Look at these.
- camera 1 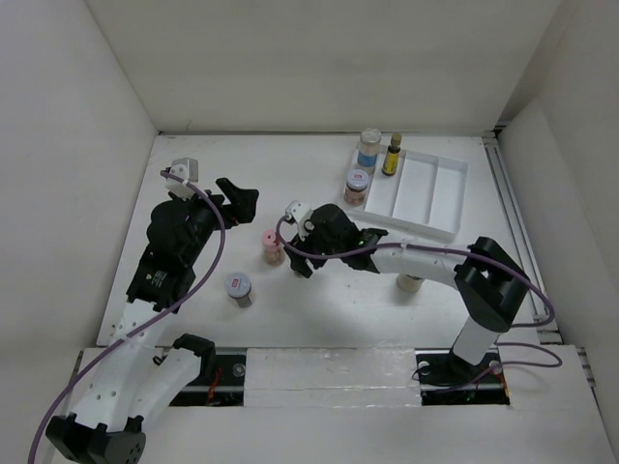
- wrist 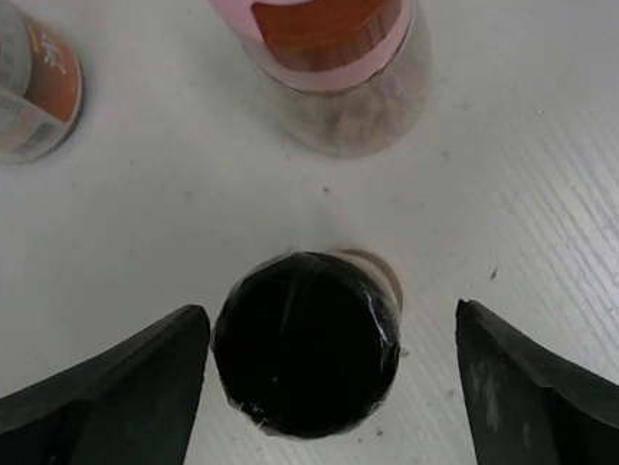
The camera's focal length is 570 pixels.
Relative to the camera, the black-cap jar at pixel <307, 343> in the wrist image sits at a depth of 12.0 centimeters.
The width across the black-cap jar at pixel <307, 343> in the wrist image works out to 4.1 centimeters.
